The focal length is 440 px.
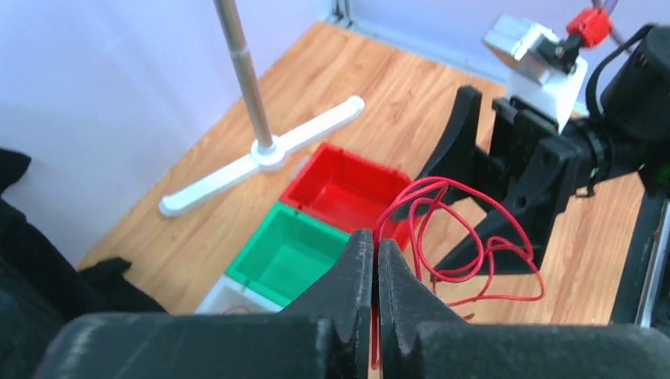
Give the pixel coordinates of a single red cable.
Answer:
[470, 237]

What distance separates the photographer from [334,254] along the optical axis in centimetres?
63.5

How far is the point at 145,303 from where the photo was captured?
2.072 feet

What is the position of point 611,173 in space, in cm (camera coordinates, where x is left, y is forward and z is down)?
(-21.4, 32.1, -1.3)

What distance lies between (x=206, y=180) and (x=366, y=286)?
2.164 feet

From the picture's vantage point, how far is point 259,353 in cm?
3.4

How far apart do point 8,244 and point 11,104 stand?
0.511 feet

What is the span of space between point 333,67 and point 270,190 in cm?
29.9

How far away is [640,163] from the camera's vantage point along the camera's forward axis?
0.33 metres

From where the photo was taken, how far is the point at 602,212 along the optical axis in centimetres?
64.6

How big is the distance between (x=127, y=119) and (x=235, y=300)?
12.03 inches

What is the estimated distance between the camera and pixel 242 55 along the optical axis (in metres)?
0.53

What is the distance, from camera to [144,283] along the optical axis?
0.66 m

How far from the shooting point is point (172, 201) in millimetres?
701

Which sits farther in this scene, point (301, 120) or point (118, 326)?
point (301, 120)

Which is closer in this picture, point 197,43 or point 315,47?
point 197,43

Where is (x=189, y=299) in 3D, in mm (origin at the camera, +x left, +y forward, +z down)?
(202, 638, 154)

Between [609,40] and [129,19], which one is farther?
[609,40]
